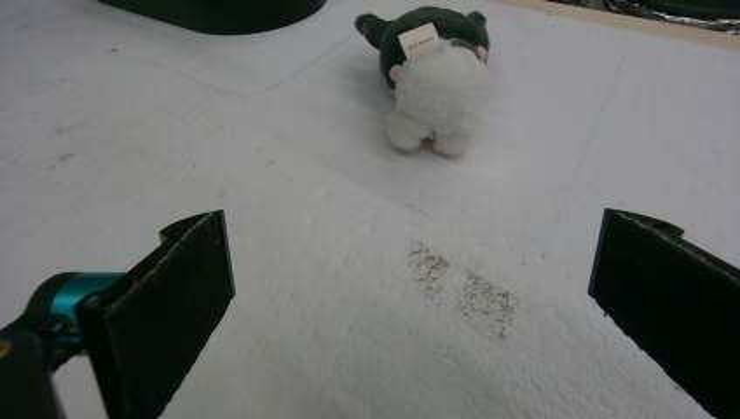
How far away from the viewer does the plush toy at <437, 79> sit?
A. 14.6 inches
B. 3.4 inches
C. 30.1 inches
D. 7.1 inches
D.
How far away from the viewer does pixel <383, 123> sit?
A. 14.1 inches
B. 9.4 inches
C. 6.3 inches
B.
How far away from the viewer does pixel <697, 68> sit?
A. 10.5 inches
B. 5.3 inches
A.
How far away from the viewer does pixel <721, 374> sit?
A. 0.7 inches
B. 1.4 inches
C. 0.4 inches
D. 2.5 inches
D.
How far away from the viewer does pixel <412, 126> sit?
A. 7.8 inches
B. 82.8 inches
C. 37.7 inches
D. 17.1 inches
A.
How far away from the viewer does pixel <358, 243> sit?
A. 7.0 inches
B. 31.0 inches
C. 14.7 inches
A.
